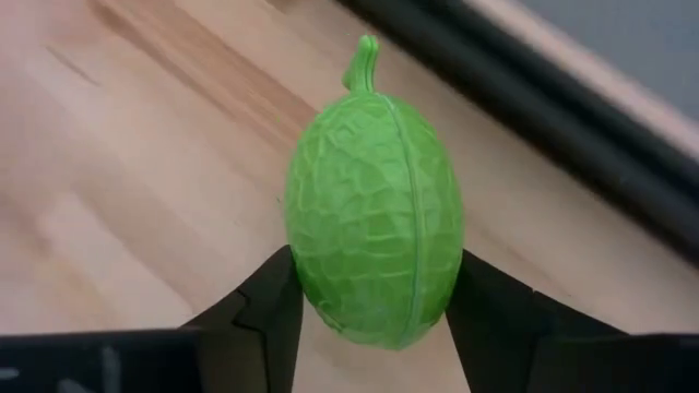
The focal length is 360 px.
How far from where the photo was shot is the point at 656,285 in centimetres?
11.9

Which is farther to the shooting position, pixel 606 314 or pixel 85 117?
pixel 85 117

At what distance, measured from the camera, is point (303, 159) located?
8.7 centimetres

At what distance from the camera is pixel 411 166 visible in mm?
78

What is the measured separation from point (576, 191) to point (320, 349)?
0.354 feet

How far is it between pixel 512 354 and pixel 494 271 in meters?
0.022

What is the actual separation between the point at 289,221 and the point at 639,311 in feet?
0.397

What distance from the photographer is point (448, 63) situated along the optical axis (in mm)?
128

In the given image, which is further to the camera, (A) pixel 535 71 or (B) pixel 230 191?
(B) pixel 230 191

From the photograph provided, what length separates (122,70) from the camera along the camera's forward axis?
15.2 centimetres

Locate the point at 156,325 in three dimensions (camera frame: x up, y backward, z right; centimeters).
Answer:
(-5.0, -14.0, -7.5)

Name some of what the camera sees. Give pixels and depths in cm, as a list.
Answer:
- short stem [364,68]: 9.5 cm

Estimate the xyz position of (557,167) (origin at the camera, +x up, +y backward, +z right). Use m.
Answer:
(0.012, -0.126, 0.075)

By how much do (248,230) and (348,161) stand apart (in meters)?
0.074

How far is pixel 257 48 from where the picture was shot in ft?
0.475

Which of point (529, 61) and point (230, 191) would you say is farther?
point (230, 191)

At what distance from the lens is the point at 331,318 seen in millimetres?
87

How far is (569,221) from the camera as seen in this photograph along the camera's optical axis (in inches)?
4.88
